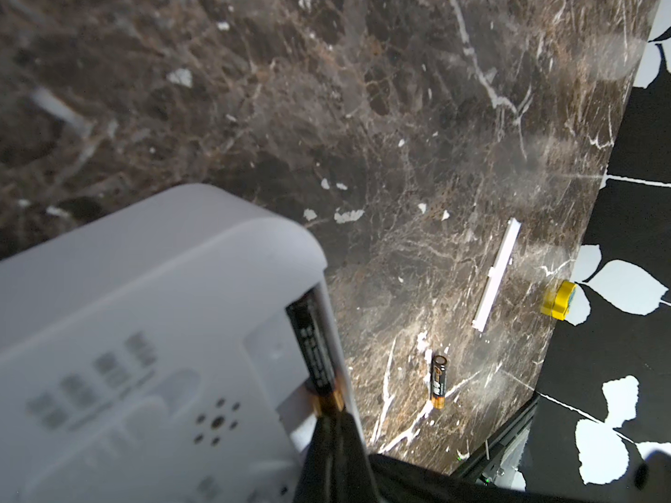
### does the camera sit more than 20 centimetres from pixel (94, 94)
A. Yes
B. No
B.

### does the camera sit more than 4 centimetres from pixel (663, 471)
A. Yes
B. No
A.

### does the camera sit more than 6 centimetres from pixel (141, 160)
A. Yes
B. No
A.

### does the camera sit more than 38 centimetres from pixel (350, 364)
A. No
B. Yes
A.

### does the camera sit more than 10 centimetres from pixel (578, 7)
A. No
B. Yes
B.

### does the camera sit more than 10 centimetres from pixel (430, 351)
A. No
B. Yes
B.

